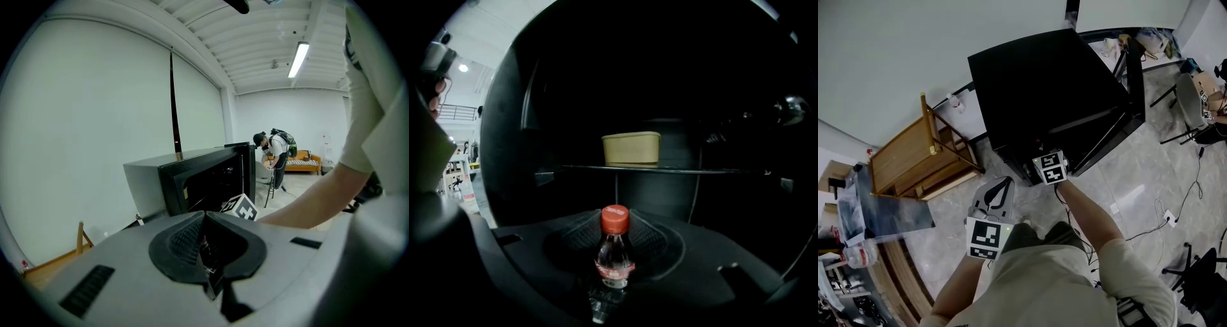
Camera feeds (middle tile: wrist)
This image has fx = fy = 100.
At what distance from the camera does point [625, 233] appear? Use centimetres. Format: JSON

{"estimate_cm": 8.8}

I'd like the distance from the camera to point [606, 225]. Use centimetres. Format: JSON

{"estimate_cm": 8.8}

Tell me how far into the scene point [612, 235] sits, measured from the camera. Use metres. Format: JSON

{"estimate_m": 0.085}

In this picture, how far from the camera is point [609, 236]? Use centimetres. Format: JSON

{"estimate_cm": 8.4}

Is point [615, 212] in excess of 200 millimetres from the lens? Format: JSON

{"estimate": false}

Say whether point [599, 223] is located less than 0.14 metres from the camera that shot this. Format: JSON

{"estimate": true}

